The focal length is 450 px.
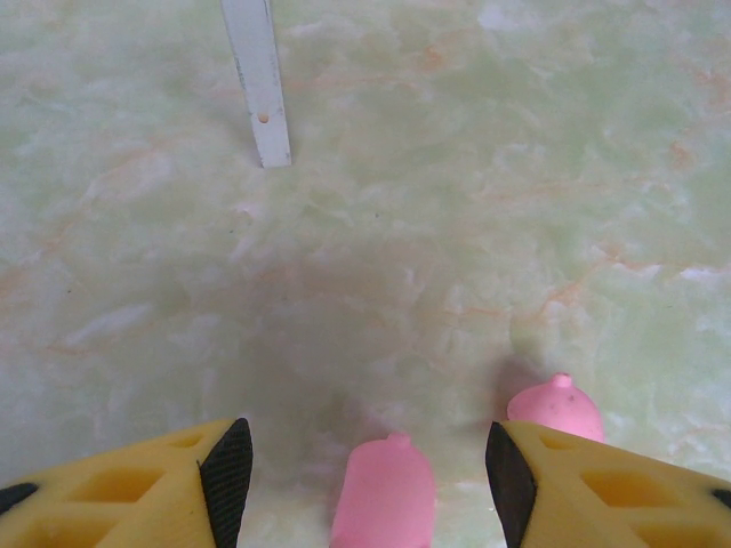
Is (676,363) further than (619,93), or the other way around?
(619,93)

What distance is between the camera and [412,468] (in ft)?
0.444

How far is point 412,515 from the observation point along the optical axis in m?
0.130

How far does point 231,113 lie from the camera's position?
189mm

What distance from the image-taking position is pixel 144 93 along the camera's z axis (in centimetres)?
18.7

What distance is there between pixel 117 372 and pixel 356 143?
0.127m

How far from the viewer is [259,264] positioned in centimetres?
17.1

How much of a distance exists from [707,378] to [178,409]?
0.201 metres

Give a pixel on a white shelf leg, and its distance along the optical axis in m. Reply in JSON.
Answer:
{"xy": [260, 86], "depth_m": 0.135}

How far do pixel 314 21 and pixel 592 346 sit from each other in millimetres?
187

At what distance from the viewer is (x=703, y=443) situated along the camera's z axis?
0.168 m

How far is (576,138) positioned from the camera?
0.664 ft

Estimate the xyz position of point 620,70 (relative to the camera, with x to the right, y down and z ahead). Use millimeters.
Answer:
(124, -99, 216)

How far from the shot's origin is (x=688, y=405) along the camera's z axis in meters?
0.172

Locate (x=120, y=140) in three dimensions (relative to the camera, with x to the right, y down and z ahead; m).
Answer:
(-0.099, -0.054, 0.180)

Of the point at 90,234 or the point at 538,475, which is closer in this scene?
the point at 538,475

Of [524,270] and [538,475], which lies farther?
[524,270]

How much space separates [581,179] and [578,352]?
0.250 ft
